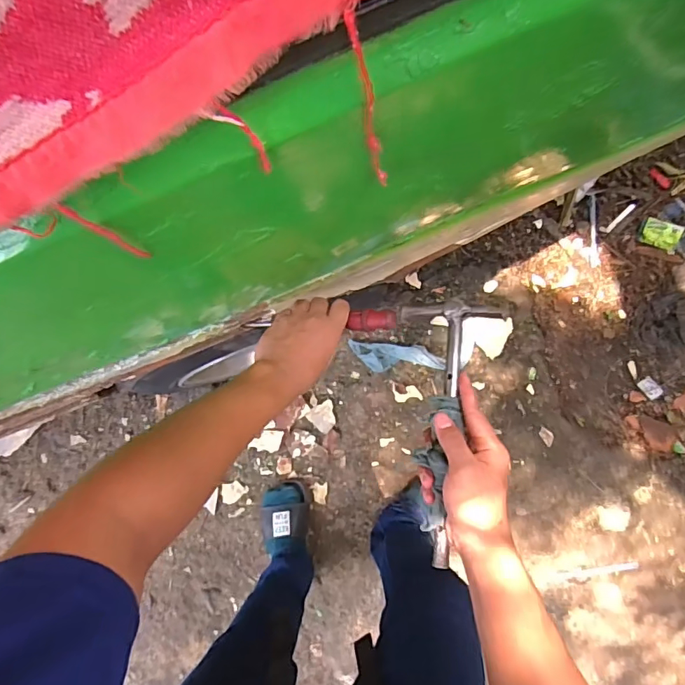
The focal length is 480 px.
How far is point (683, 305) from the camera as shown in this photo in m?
1.068

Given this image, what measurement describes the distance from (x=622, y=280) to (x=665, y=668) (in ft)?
2.836

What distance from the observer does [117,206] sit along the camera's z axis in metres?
0.266

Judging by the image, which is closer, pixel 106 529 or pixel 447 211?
pixel 106 529

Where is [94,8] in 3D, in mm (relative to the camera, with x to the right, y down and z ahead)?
(-88, -118, 170)

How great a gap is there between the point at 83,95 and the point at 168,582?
4.193ft

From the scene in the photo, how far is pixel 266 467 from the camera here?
3.921 feet

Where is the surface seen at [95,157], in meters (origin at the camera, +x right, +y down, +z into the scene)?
(-0.110, -0.083, 0.215)

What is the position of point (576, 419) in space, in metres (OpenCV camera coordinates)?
(0.535, 0.176, 1.102)

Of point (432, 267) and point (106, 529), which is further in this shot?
point (432, 267)

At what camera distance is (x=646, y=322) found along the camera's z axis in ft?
3.597

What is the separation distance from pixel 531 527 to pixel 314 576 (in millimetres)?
525

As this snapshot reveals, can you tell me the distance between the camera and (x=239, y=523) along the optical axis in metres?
1.199

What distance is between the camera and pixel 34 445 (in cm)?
125.0

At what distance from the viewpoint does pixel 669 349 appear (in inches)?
42.94

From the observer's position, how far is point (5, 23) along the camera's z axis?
16.2cm

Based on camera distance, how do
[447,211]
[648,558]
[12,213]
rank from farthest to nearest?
[648,558]
[447,211]
[12,213]

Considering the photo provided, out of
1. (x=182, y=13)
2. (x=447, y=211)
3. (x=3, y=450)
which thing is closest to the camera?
(x=182, y=13)

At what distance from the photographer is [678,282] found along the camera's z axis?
1.091 m

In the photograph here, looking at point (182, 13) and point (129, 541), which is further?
point (129, 541)

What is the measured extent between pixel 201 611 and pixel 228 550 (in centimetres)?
16.5

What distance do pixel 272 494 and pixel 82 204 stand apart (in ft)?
3.314

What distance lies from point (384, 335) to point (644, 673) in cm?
94.3
